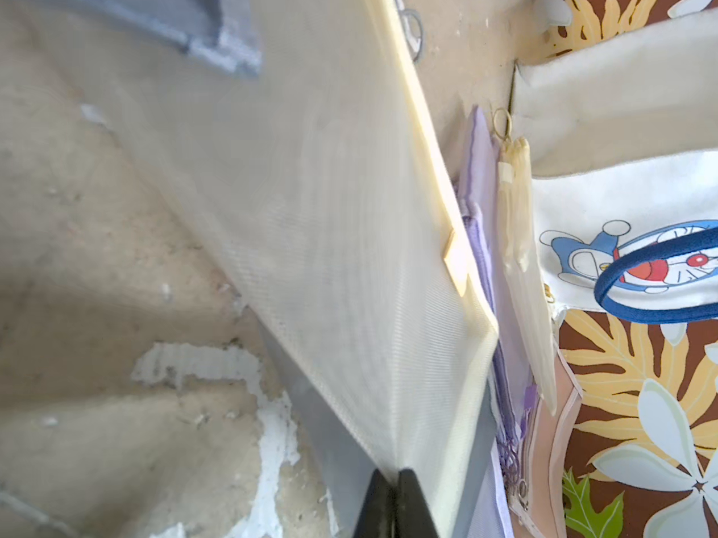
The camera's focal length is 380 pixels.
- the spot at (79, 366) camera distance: 0.080 metres
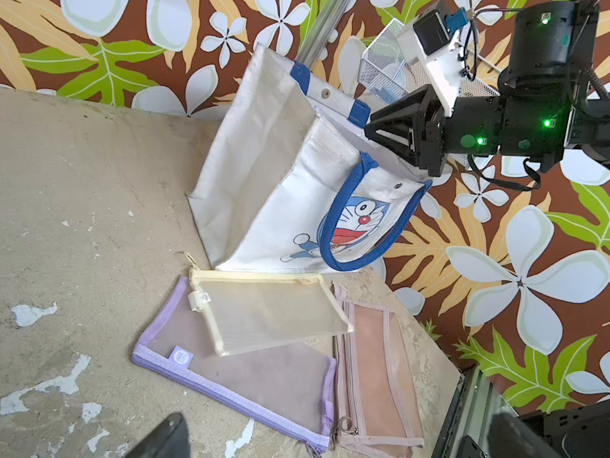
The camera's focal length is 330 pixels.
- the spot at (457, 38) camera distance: 0.313 metres
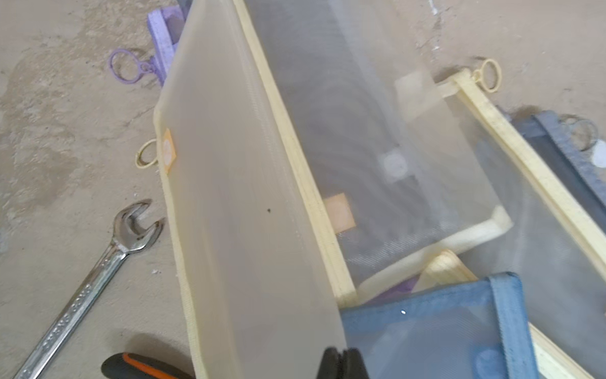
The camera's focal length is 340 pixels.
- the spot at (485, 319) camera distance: 0.159 metres
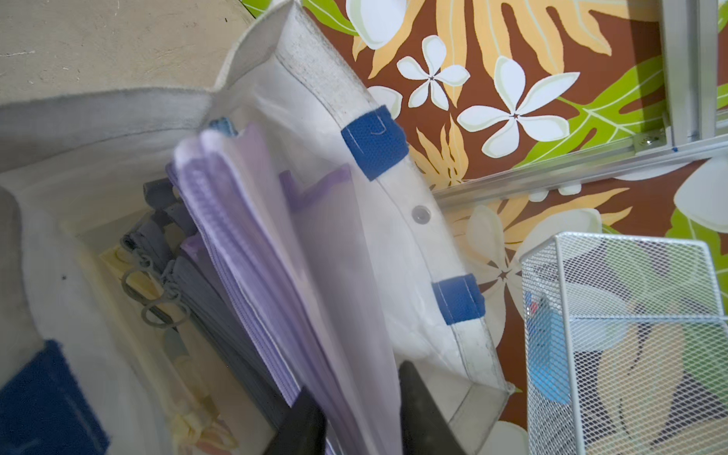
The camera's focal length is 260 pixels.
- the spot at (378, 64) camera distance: 0.378 metres
